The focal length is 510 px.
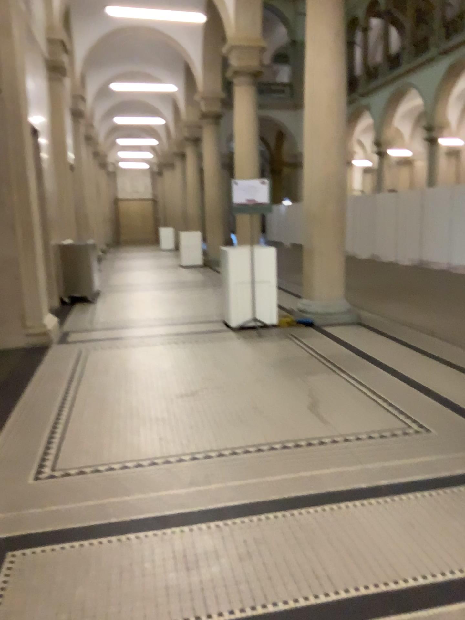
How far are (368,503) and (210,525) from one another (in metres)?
0.77

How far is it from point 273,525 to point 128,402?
1871 millimetres

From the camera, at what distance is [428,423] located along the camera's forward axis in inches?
131

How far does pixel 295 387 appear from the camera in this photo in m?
4.08

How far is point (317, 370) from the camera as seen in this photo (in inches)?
177

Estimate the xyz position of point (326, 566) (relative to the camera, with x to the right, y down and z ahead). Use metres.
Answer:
(0.37, 1.03, 2.02)

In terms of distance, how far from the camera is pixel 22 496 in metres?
2.62

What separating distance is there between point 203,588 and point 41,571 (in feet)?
2.21

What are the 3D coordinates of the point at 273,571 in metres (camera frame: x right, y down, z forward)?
(0.16, 1.04, 2.01)

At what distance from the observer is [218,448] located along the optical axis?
121 inches

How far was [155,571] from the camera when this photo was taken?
204 centimetres

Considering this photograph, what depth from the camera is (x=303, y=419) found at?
3471mm

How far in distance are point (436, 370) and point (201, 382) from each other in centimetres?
201

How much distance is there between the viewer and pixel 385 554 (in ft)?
6.84

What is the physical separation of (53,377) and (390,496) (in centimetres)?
311

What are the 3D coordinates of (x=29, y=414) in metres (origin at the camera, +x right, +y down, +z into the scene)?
(-1.50, 0.78, 3.72)

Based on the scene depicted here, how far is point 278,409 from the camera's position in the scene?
12.0 ft
